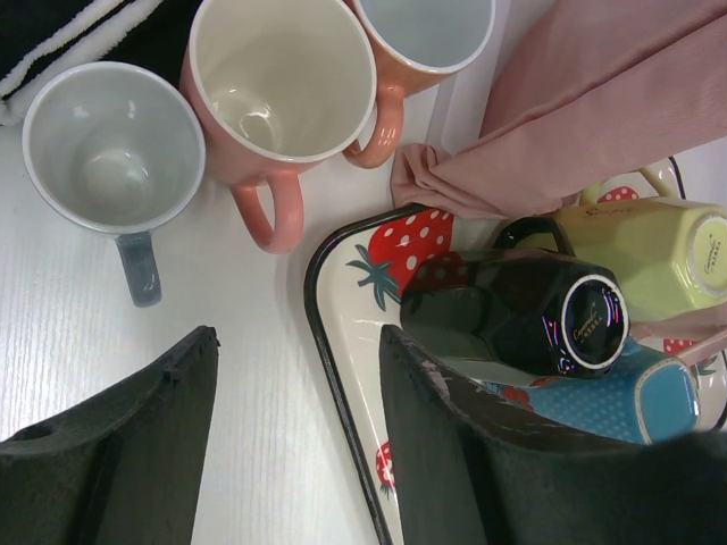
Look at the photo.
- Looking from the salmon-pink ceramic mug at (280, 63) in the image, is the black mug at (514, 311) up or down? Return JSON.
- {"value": "down"}
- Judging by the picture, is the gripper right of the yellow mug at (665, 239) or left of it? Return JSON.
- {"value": "left"}
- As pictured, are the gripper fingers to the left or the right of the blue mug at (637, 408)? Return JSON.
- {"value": "left"}
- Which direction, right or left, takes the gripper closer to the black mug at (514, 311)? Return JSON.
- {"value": "right"}
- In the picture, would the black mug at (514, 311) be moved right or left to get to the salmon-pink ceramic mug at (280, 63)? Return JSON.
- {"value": "left"}
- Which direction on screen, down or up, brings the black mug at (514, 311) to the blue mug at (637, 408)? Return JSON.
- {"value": "down"}
